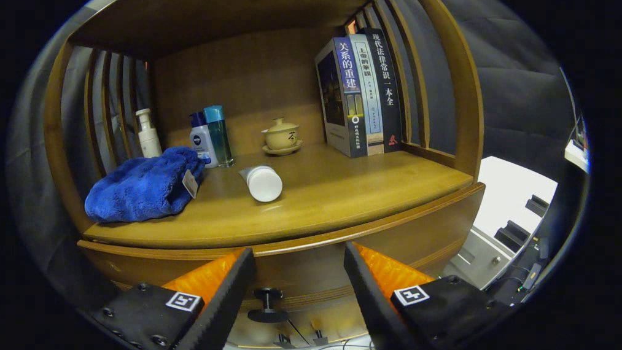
**Question:** Looking at this photo, what's the depth of the pump bottle at (148, 134)?
**Answer:** Its depth is about 338 millimetres.

**Question:** Assess if the lidded tea cup at (282, 136) is at a larger distance from the camera than the white bottle at (262, 182). Yes or no?
**Answer:** Yes

**Question:** Give the depth of the surface at (166, 70) relative to the camera.
**Answer:** Close to 339 millimetres.

**Question:** Please estimate how far the white bottle at (262, 182) lies from the lidded tea cup at (282, 136).
**Answer:** Looks like 200 millimetres.

**Question:** What is the distance between the camera and the surface at (290, 81)?
**Answer:** Looks like 419 millimetres.

**Question:** In this picture, how far from the camera is the surface at (268, 41)?
**Answer:** That's 372 millimetres.

